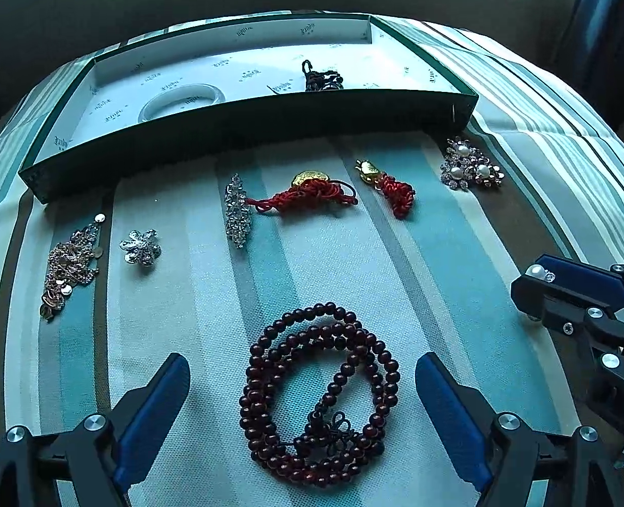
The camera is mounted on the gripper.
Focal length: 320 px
Could you estimate how far pixel 370,290 is from the camera? Measure in centimetres. -> The photo places pixel 370,290 at a depth of 14.2 cm.
Determine whether pixel 318,371 is located at a distance greater than 27 cm from the camera. -> No.
Tell me the distance between the camera and pixel 262,176. Measure in centimetres. -> The estimated depth of pixel 262,176 from the camera is 17.7 cm.
How far away does pixel 293,357 sit from the point where this was shot? Measure in centimetres. -> Judging by eye, pixel 293,357 is 12.0 cm from the camera.
Find the depth of pixel 507,381. Measure in centimetres. -> The camera is separated from pixel 507,381 by 11.9 cm.
Need depth of pixel 93,344 from the camera. Measure in centimetres. -> The range from the camera to pixel 93,344 is 11.8 cm.
